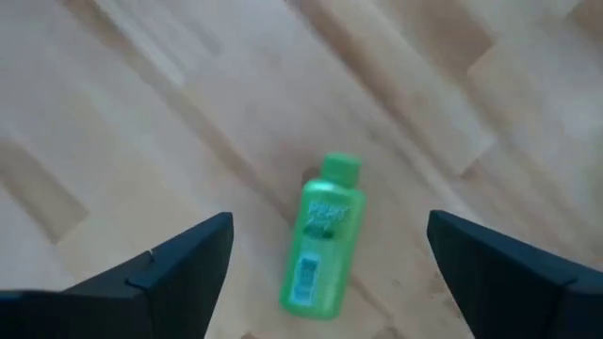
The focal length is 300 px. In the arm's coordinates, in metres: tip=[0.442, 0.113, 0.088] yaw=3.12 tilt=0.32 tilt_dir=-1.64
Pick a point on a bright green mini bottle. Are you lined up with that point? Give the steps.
Bright green mini bottle: at (321, 250)
Spot straight below the gripper: (325, 198)
Offset right in the image ≈ -0.001 m
Offset up in the image ≈ -0.029 m
Image right, in the arm's axes = (cos(yaw), sin(yaw)) = (cos(3.12), sin(3.12)) = (-1.000, 0.022)
Image up, in the arm's axes = (-sin(yaw), cos(yaw)) = (-0.022, -1.000)
Move = offset right × image right + offset up × image up = -0.001 × (-1.000, 0.022) + (-0.029) × (-0.022, -1.000) = (0.002, 0.029) m
New position = tip + move = (0.442, 0.113) + (0.002, 0.029) = (0.444, 0.142) m
Distance to move = √(0.002² + 0.029²) = 0.029 m
Lined up (within 0.02 m)? 0.029 ≥ 0.02, so no
